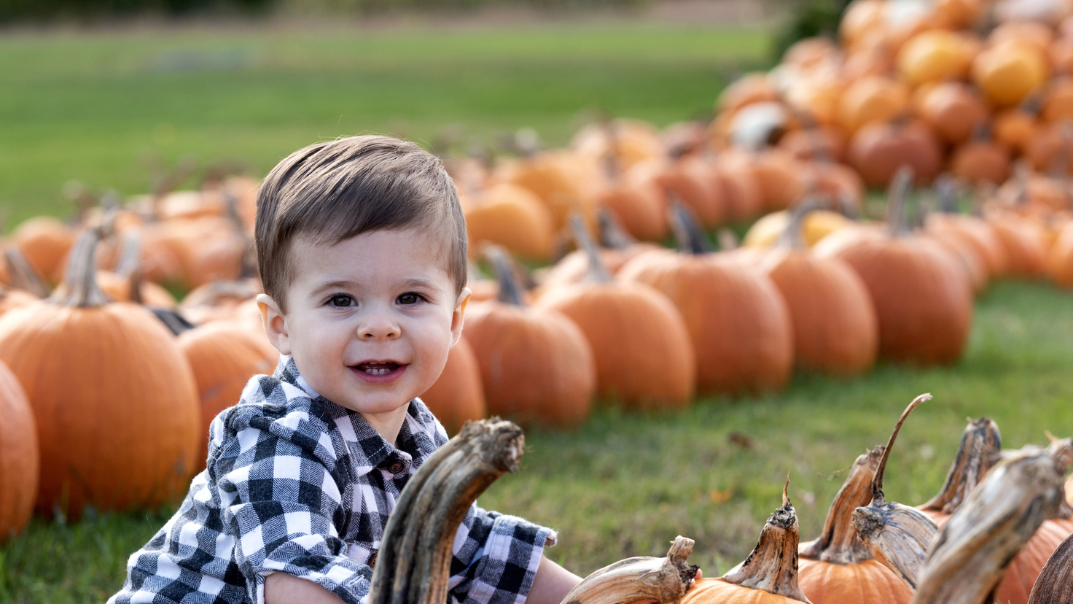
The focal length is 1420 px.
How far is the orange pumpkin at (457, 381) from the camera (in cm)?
495.3
